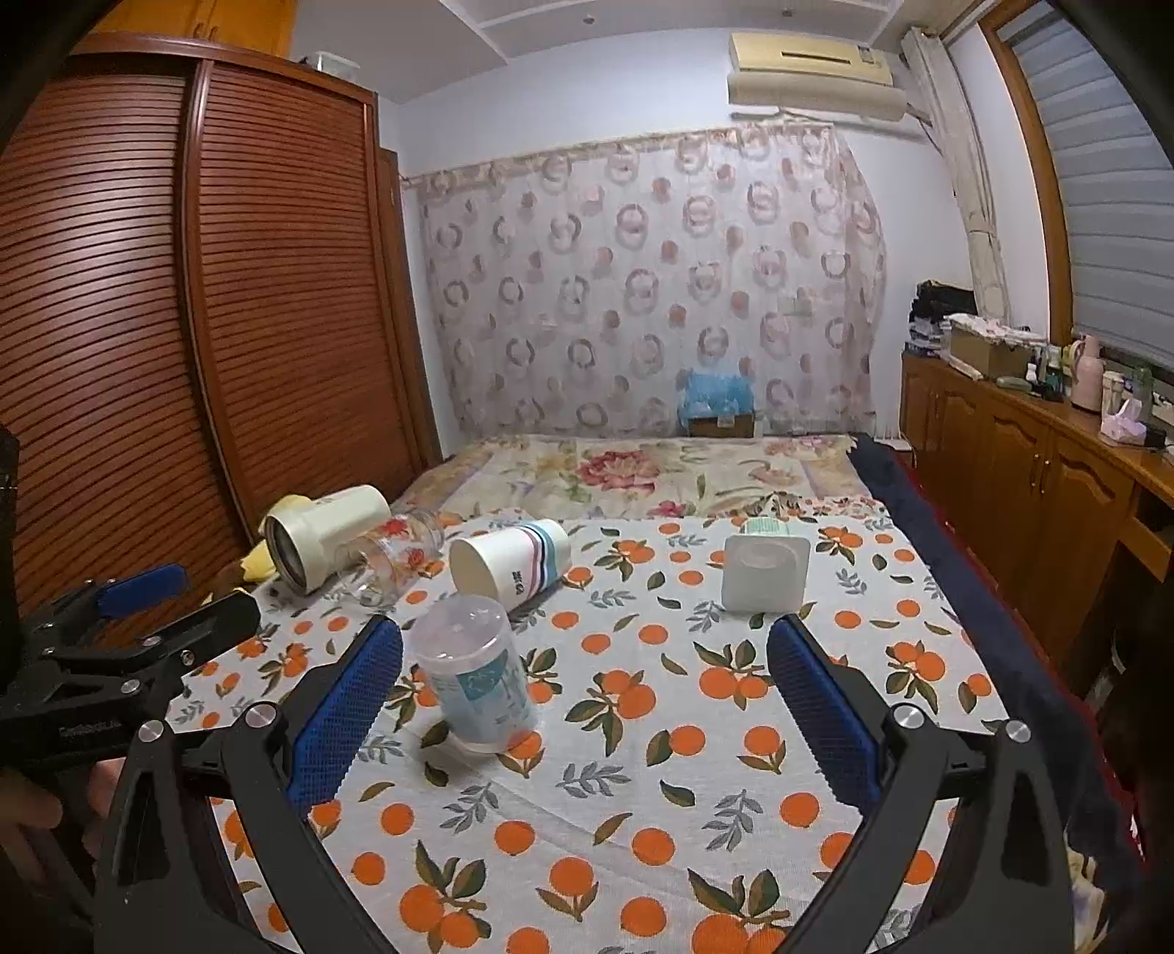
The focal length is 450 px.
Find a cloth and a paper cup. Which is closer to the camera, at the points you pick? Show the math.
Cloth: pixel (666, 809), depth ≈ 18.7 cm
Paper cup: pixel (511, 564), depth ≈ 33.4 cm
Comparison: 18.7 < 33.4
Closer: cloth
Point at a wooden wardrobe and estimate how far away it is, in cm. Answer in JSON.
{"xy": [210, 346], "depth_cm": 67.6}
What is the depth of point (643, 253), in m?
1.919
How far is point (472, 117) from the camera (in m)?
1.742
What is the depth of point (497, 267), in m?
2.077
